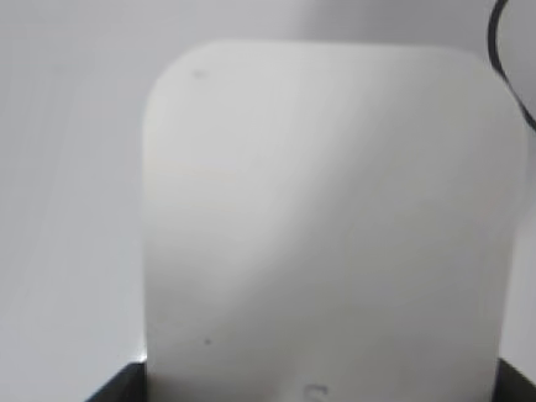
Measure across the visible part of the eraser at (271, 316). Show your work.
Actual size ≈ 5.9 cm
Edge pixels: (146, 316), (502, 316)
Size in pixels = 502 − 146 = 356 px
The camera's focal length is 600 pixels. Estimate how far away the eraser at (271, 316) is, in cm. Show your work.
Depth = focal length × actual size ÷ size in pixels = 600 × 5.9 ÷ 356 = 9.9 cm
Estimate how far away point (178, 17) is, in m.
0.21
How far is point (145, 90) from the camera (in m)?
0.22
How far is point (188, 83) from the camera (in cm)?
9.3
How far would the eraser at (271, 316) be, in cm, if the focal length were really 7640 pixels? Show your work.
Depth = focal length × actual size ÷ size in pixels = 7640 × 5.9 ÷ 356 = 126.6 cm
